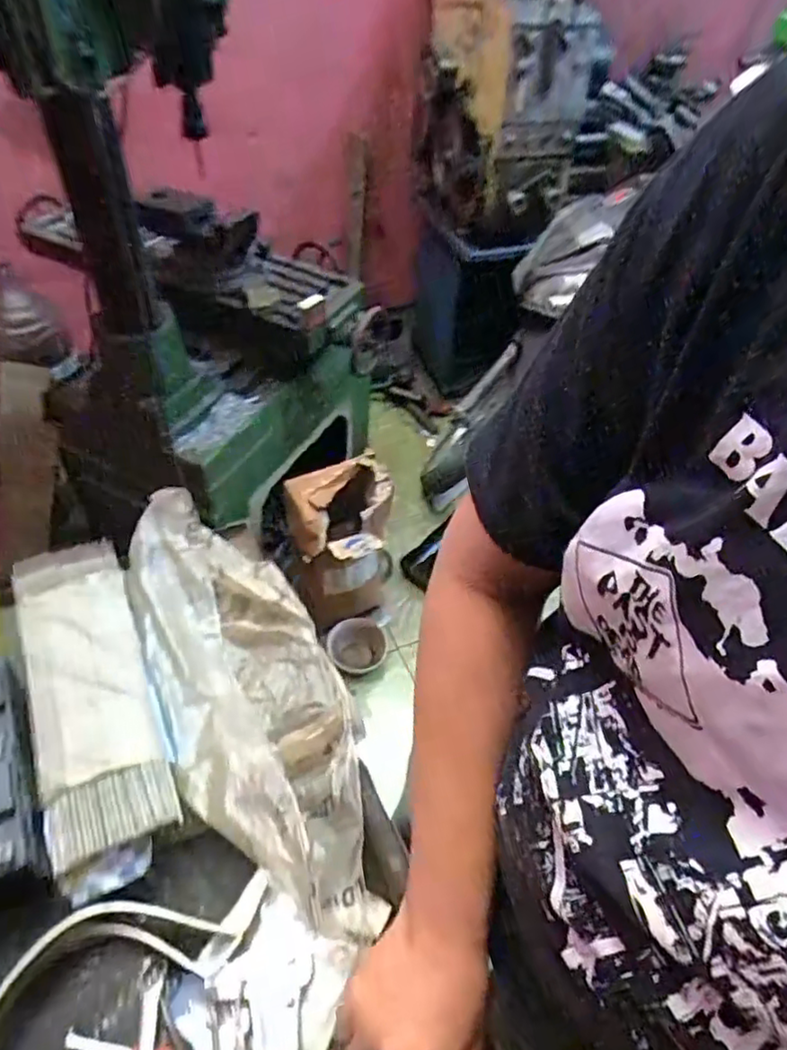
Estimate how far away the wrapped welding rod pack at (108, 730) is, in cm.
63.1
